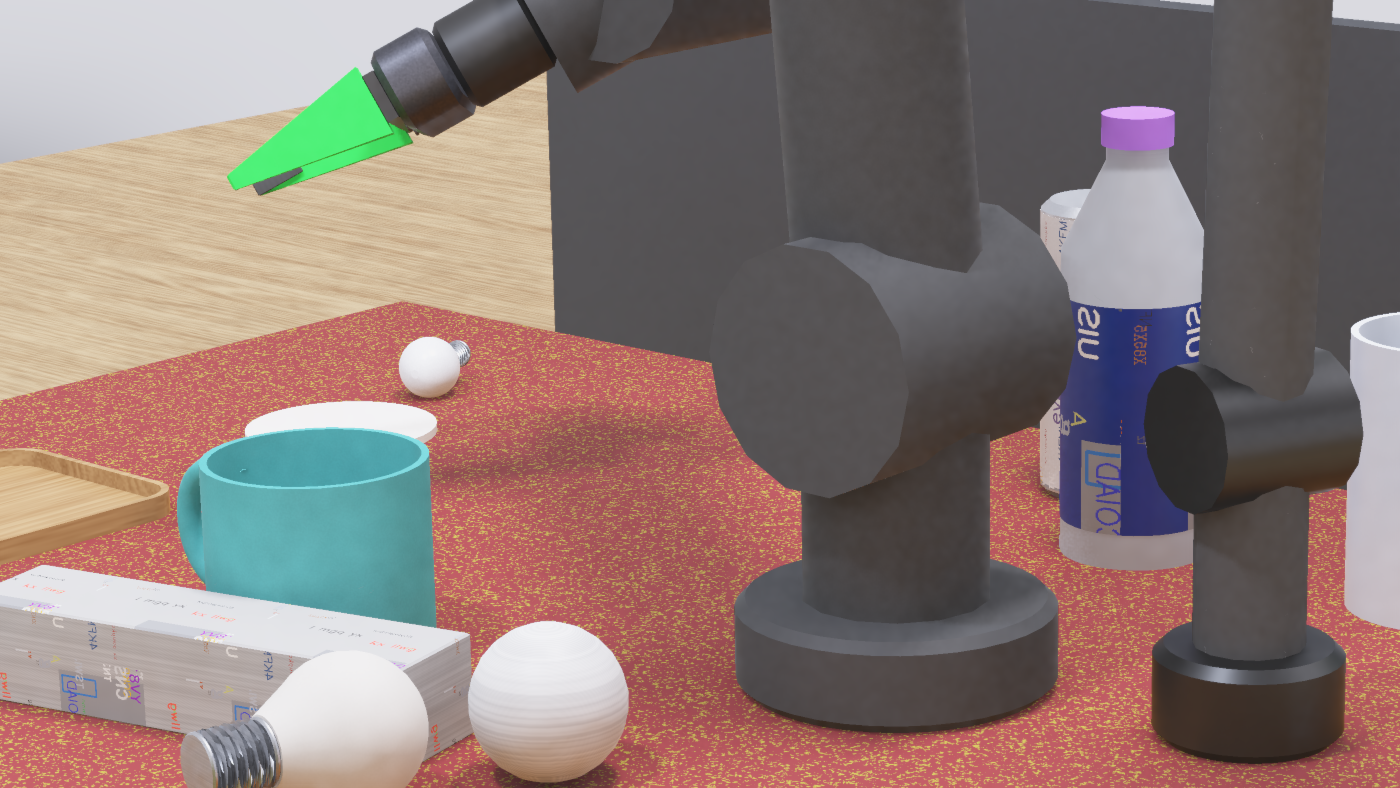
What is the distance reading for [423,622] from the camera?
53.75 inches

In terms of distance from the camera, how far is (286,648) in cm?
127.8

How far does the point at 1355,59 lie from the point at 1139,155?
282mm

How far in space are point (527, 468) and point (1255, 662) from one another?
487 millimetres

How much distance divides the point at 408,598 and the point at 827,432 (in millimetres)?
187

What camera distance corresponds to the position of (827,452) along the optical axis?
127.9 centimetres

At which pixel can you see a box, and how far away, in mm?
[198,652], 1294 mm

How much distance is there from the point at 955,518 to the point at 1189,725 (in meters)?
0.117

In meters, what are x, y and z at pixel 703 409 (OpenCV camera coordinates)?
(0.002, 0.008, 1.746)

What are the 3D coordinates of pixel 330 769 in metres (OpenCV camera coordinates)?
(-0.125, 0.128, 1.200)

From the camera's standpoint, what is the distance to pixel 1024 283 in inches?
51.29

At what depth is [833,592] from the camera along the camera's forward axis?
1.312 meters

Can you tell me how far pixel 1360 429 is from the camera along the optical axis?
4.077 feet

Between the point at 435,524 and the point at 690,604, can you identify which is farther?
the point at 435,524

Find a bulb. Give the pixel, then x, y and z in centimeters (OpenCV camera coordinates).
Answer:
(319, 731), at (-12.9, 11.4, 119.8)

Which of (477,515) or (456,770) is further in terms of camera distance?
(477,515)

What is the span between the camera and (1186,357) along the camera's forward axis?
4.784 feet

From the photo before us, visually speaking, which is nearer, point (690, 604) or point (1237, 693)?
point (1237, 693)

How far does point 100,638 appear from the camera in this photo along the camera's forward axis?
1.316 m
